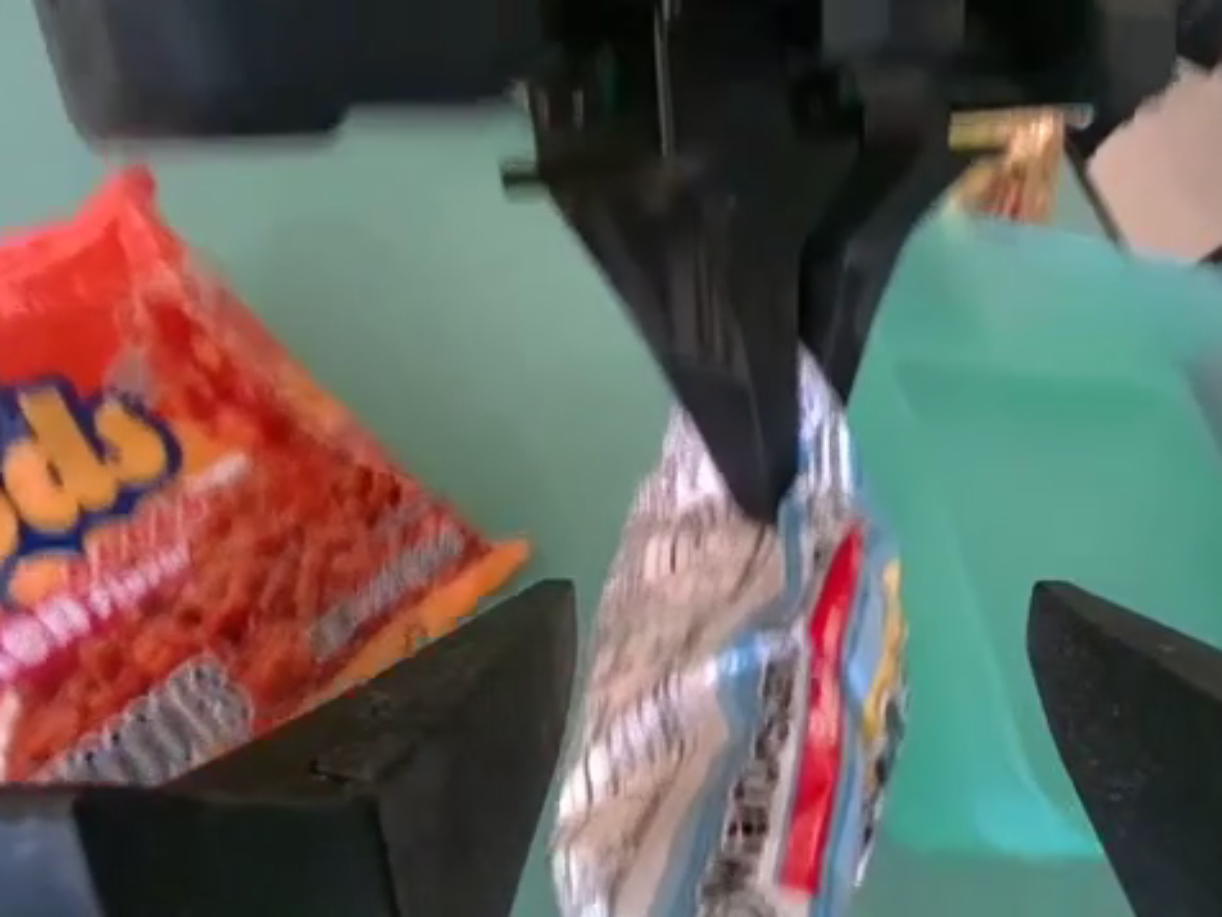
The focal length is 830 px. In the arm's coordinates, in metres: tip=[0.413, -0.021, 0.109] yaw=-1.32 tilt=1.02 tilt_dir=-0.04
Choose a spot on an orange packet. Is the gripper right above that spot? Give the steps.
Orange packet: at (134, 566)
Where the gripper would land: (755, 658)
Error right in the image: about -0.093 m
Error up in the image: about 0.021 m
Image right, in the arm's axes = (cos(yaw), sin(yaw)) = (cos(-1.32), sin(-1.32)) = (0.248, -0.969)
Image up, in the arm's axes = (-sin(yaw), cos(yaw)) = (0.969, 0.248)
Move = error right * image right + error up * image up = -0.093 * (0.248, -0.969) + 0.021 * (0.969, 0.248) = (-0.003, 0.095) m
Goal = tip + move = (0.413, -0.021) + (-0.003, 0.095) = (0.410, 0.074) m
Length of the move = sqrt((-0.003)^2 + 0.095^2) = 0.095 m
Lined up (within 0.02 m)? 0.095 >= 0.02, so no
